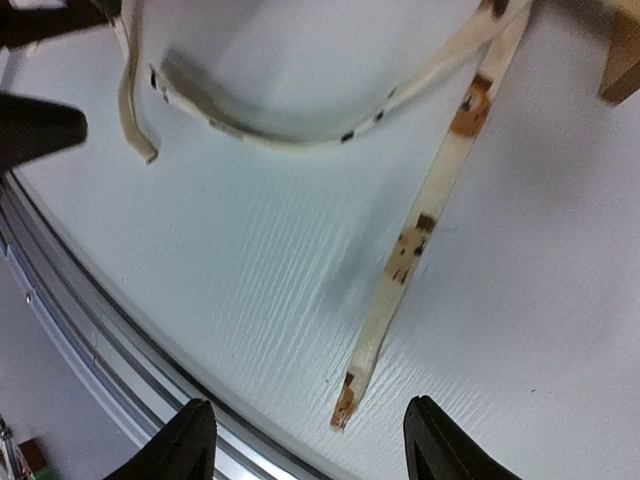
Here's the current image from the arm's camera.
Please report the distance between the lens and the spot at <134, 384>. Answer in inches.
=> The spot at <134, 384> has a depth from the camera of 8.1 in.
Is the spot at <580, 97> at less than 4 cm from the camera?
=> no
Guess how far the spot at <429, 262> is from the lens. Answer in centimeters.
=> The range from the camera to the spot at <429, 262> is 13.9 cm.
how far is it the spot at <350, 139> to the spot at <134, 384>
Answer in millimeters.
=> The estimated distance from the spot at <134, 384> to the spot at <350, 139> is 211 mm.
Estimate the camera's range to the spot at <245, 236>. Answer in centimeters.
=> The spot at <245, 236> appears at a camera distance of 17.2 cm.
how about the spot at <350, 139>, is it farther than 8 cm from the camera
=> yes
